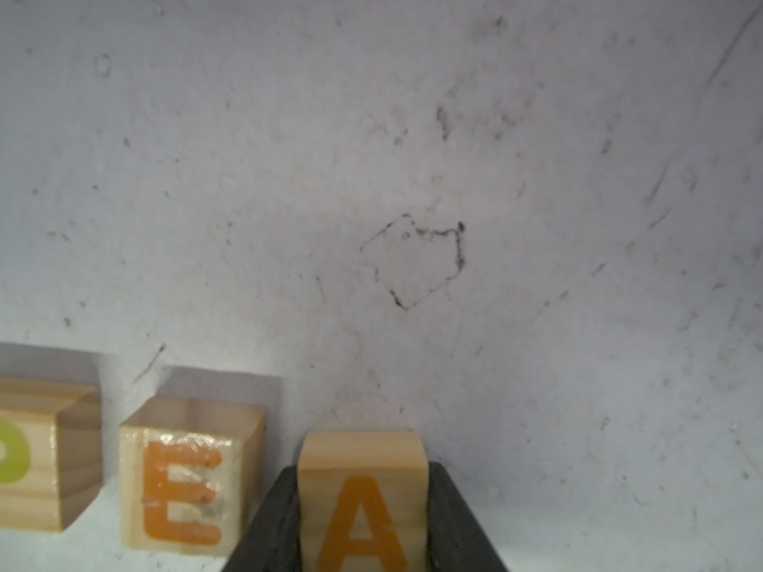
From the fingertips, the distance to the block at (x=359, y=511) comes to 0.012 m.
